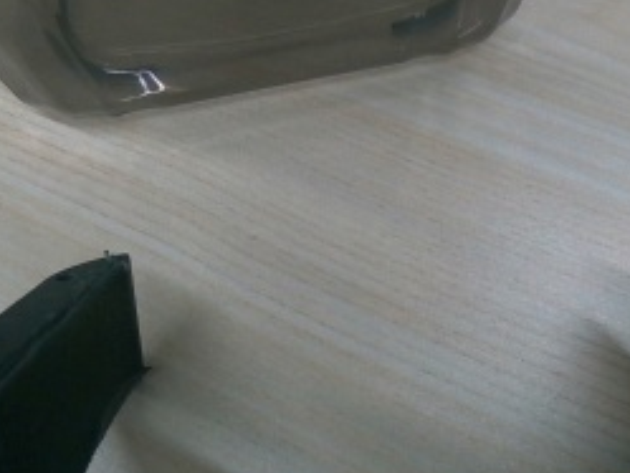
The point at (x=608, y=451) sits 8.9 centimetres from the camera.
The straight-line distance between the point at (x=608, y=451) and the point at (x=383, y=72) is 9.2 centimetres.
Measured from the camera, the point at (x=383, y=72) is 13.1 centimetres away.
